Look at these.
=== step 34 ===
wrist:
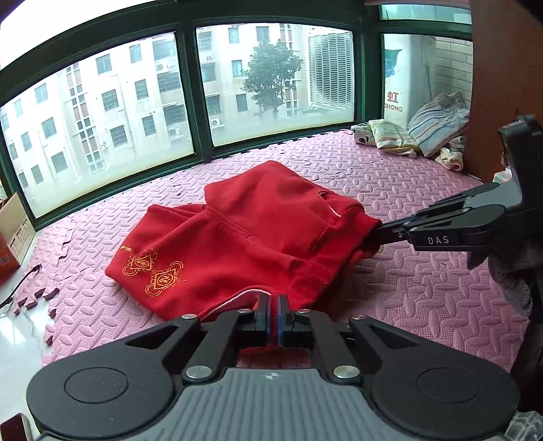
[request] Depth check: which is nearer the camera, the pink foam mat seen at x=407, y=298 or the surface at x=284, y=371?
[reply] The surface at x=284, y=371, I think.
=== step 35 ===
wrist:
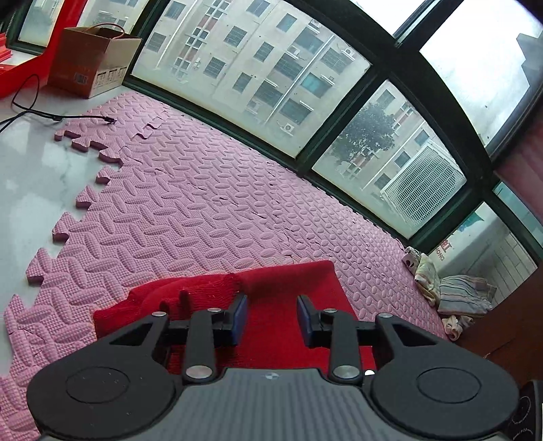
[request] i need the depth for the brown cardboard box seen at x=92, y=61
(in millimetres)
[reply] Roughly 309 millimeters from the viewpoint.
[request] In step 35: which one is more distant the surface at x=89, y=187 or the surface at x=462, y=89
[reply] Probably the surface at x=462, y=89.
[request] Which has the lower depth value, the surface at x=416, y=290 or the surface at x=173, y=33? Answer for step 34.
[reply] The surface at x=416, y=290.
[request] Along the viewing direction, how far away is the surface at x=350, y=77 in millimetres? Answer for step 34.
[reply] That's 761 millimeters.
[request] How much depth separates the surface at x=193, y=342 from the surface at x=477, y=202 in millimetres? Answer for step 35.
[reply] Just about 703 millimeters.
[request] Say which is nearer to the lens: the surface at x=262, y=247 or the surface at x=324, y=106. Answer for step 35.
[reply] The surface at x=262, y=247 is nearer the lens.
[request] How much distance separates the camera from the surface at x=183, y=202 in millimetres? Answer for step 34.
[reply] It's roughly 472 millimeters from the lens.
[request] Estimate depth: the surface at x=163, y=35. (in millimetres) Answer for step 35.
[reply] 451 millimeters.
